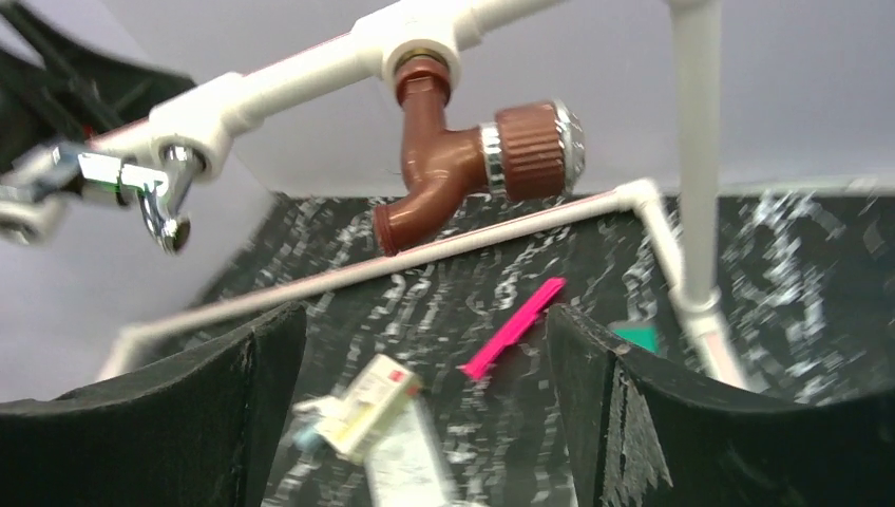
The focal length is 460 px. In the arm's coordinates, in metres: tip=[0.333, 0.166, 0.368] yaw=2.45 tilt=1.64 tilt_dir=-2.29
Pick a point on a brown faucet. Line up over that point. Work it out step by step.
Brown faucet: pixel (514, 157)
Spot straight below the gripper: below the image
Gap right in the image ≈ 0.039 m
Gap up in the image ≈ 0.050 m
Image right, in the arm's axes = (cos(yaw), sin(yaw)) = (cos(2.45), sin(2.45)) = (-0.770, 0.638)
Image up, in the arm's axes = (-sin(yaw), cos(yaw)) = (-0.638, -0.770)
Move = gap right · image right + gap up · image up = 0.039 · (-0.770, 0.638) + 0.050 · (-0.638, -0.770) = (-0.062, -0.014) m
Goal = tip + move = (0.333, 0.166) + (-0.062, -0.014) = (0.271, 0.152) m
Distance to move = √((-0.062)² + (-0.014)²) = 0.064 m
Lined up already (within 0.02 m)? 0.064 ≥ 0.02, so no
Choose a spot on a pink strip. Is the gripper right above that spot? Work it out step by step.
Pink strip: pixel (508, 337)
Spot straight below the gripper: below the image
Gap right in the image ≈ -0.050 m
Gap up in the image ≈ 0.208 m
Image right, in the arm's axes = (cos(yaw), sin(yaw)) = (cos(2.45), sin(2.45)) = (-0.770, 0.638)
Image up, in the arm's axes = (-sin(yaw), cos(yaw)) = (-0.638, -0.770)
Move = gap right · image right + gap up · image up = -0.050 · (-0.770, 0.638) + 0.208 · (-0.638, -0.770) = (-0.094, -0.192) m
Goal = tip + move = (0.333, 0.166) + (-0.094, -0.192) = (0.239, -0.026) m
Distance to move = √((-0.094)² + (-0.192)²) = 0.214 m
Lined up (within 0.02 m)? 0.214 ≥ 0.02, so no
